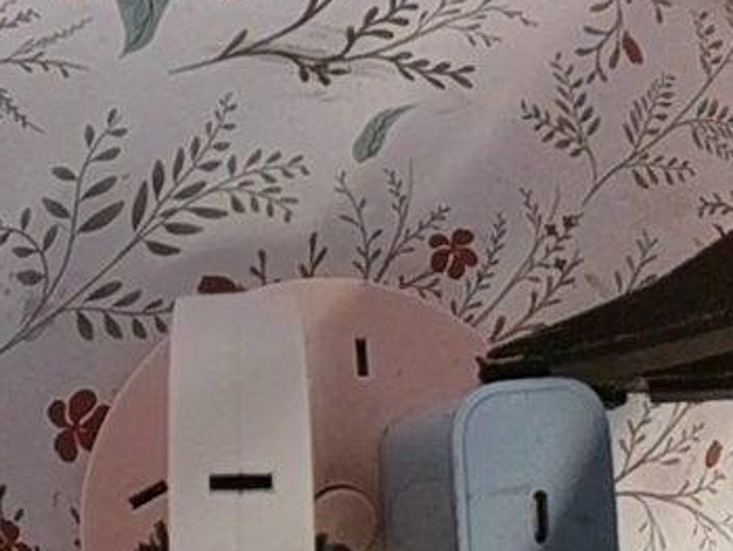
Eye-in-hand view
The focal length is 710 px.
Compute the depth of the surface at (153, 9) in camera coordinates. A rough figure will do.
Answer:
0.19 m
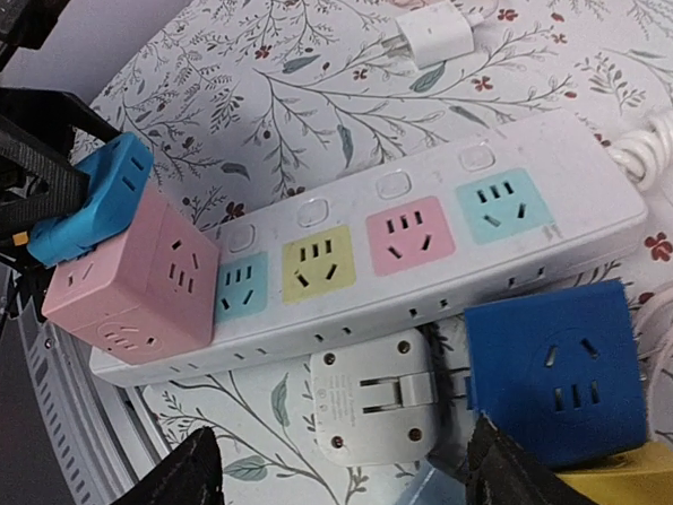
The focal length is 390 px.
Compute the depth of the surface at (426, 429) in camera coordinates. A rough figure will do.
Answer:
0.15 m
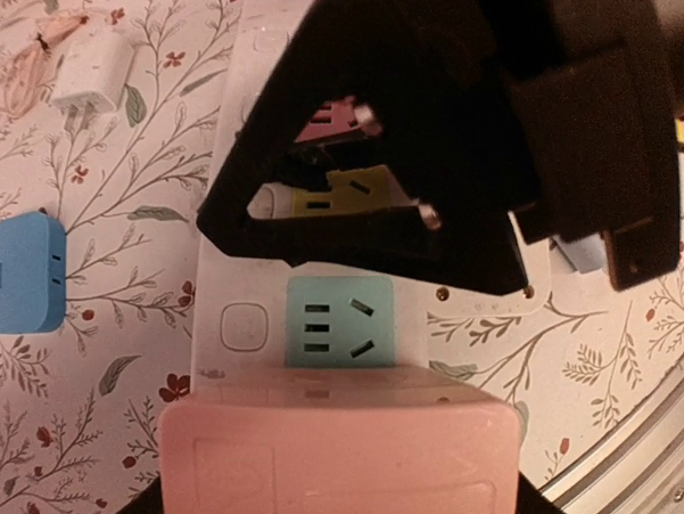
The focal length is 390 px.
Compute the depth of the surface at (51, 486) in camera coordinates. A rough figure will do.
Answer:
0.15 m
